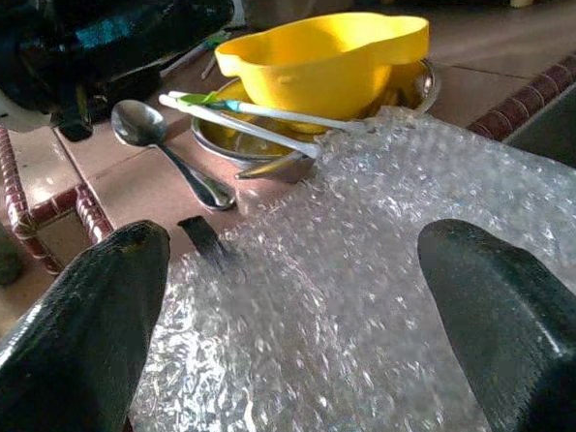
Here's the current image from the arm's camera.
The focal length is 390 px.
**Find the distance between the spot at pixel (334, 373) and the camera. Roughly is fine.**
115 millimeters

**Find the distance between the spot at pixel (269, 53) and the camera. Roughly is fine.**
295 millimeters

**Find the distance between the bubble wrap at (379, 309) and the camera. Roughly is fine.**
124 millimeters

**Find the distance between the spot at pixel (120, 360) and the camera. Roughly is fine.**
69 millimeters

